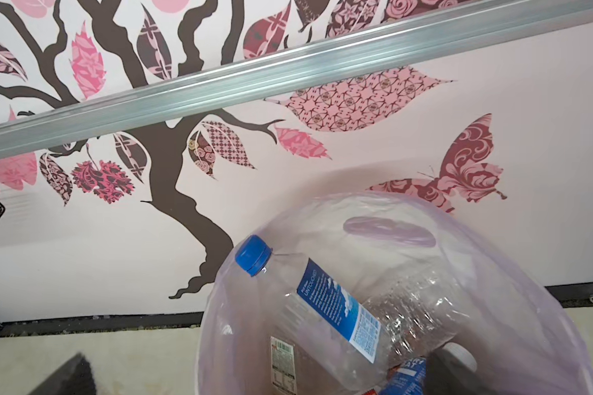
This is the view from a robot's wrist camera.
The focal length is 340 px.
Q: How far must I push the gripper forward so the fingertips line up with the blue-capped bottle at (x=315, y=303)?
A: 15.8 cm
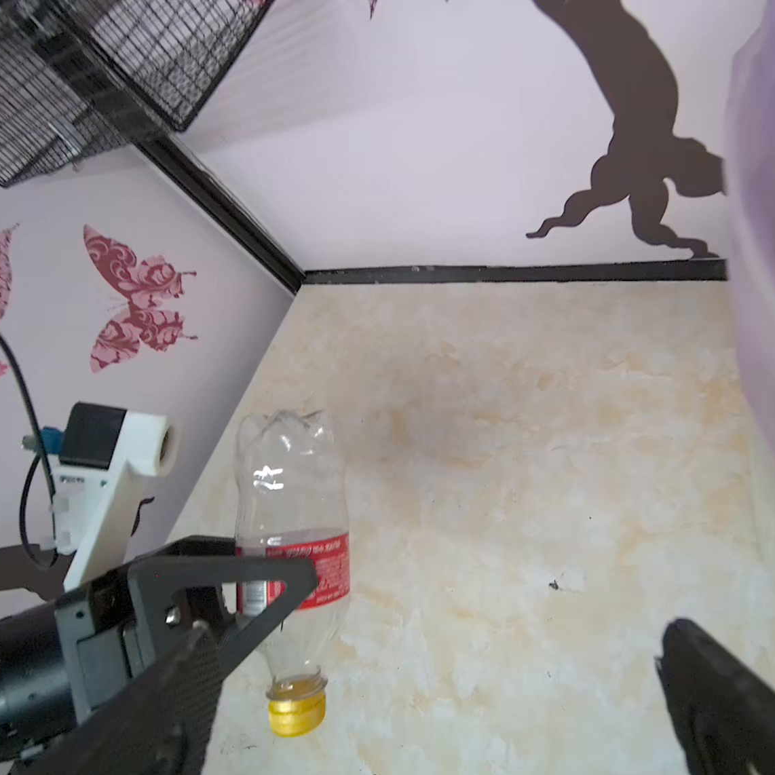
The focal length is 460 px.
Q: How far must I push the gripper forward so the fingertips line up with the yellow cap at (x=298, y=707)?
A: 6.1 cm
